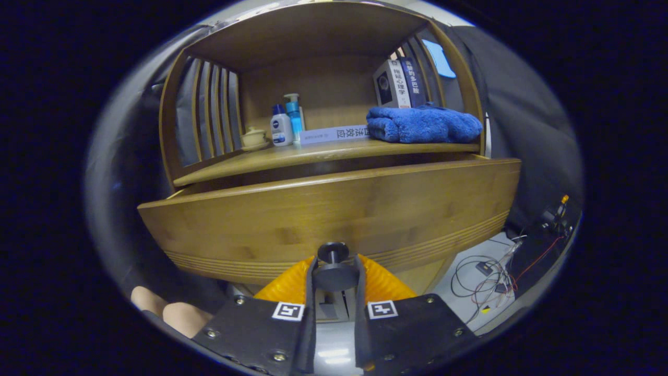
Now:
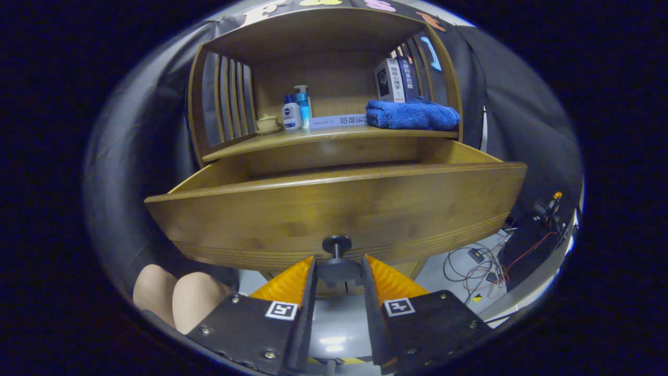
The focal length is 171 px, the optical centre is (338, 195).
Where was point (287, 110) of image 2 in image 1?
[275, 123]
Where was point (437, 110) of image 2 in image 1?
[457, 117]
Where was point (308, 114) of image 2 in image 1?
[300, 126]
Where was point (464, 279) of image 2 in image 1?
[473, 294]
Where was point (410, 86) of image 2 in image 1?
[416, 91]
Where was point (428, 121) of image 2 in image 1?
[448, 132]
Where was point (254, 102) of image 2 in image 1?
[241, 114]
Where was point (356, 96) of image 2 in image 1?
[353, 106]
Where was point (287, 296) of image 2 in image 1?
on the gripper
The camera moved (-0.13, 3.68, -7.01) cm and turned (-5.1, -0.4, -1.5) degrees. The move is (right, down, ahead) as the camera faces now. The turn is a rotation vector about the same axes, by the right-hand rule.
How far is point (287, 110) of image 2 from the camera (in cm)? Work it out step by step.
Match in image 1: (275, 123)
Lens distortion: too large to triangulate
Estimated depth: about 45.1 cm
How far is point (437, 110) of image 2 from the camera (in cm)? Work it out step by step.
Match in image 1: (457, 117)
Lens distortion: too large to triangulate
Estimated depth: about 23.7 cm
